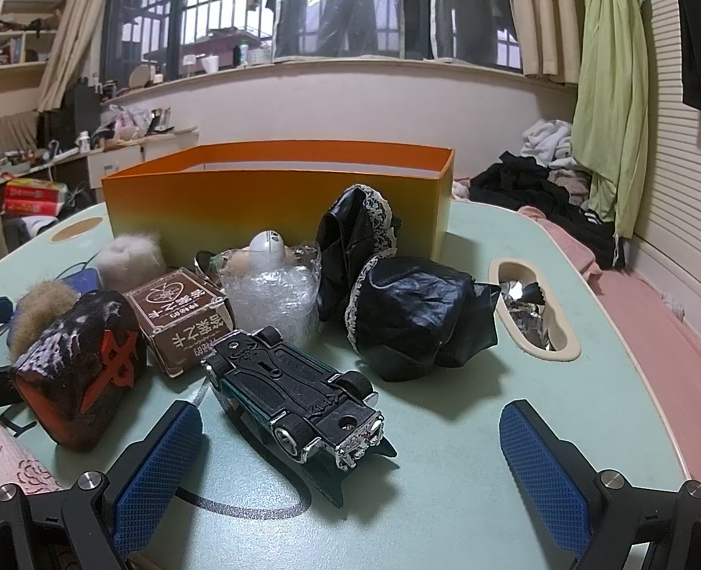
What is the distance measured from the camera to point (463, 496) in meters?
0.091

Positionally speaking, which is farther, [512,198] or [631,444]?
[512,198]

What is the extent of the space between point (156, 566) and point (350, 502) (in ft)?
0.206

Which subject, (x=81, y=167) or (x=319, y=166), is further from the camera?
(x=81, y=167)

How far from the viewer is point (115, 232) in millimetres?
220

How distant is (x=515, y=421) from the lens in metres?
0.095

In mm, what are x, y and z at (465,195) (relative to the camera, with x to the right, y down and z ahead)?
(360, -282, 1043)

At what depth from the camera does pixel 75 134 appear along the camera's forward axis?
1381 millimetres

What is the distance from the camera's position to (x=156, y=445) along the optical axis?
0.078 m

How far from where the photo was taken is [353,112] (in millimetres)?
1419

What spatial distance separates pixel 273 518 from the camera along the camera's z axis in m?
0.085

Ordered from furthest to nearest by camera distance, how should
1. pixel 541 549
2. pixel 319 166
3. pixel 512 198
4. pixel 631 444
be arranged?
pixel 512 198
pixel 319 166
pixel 631 444
pixel 541 549

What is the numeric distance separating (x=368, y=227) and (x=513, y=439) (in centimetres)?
9.4

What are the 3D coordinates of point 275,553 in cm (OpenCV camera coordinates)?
(-2.1, 7.3, 7.4)

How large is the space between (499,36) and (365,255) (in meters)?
1.694

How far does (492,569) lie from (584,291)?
0.195 meters

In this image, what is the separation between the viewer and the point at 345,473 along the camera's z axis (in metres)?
0.095

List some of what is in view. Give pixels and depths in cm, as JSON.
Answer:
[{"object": "toy car", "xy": [295, 395], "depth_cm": 9.9}, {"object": "brown card box", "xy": [183, 318], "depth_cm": 13.7}]
